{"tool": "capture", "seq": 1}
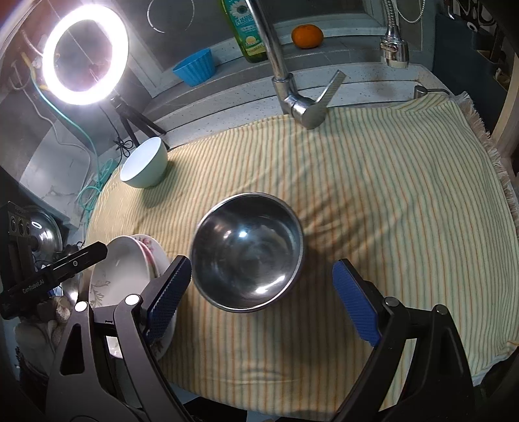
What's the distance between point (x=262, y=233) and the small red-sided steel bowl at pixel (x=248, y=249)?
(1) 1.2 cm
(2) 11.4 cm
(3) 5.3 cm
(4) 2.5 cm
4
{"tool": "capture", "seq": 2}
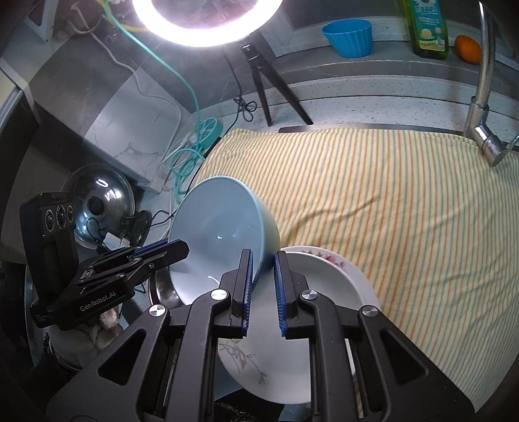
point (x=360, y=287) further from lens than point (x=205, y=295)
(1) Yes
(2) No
1
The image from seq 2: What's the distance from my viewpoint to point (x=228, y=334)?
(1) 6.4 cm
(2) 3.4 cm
1
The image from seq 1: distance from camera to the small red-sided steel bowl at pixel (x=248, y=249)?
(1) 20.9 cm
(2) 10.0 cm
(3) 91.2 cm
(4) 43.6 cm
1
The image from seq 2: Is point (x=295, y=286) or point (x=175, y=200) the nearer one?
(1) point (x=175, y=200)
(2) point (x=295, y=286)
2
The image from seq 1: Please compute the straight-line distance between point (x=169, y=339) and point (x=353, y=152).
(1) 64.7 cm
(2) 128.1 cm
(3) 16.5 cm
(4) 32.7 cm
4
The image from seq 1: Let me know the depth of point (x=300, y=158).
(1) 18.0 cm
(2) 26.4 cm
2
